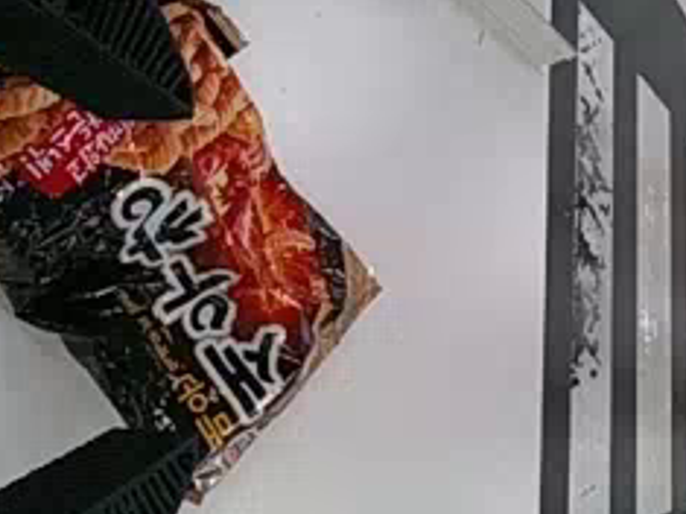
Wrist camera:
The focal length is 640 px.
Q: Camera-wise, the surface at (x=275, y=457) or the surface at (x=664, y=270), which is closer?
A: The nearer one is the surface at (x=275, y=457).
Q: Check which of the surface at (x=576, y=238) and the surface at (x=512, y=328) is farther from the camera.
A: I'd go with the surface at (x=576, y=238).
Q: The surface at (x=579, y=13): less than 4 m from camera? Answer yes or no.
A: Yes
Q: I need to know: is the surface at (x=129, y=346) over 0.56 m from the camera? Answer yes or no.
A: No
Q: What is the depth value of the surface at (x=681, y=94) in metres?
A: It's about 3.73 m away.
Q: Calculate the distance from the surface at (x=512, y=328) to the surface at (x=681, y=94). In metres, please.
A: About 3.86 m.
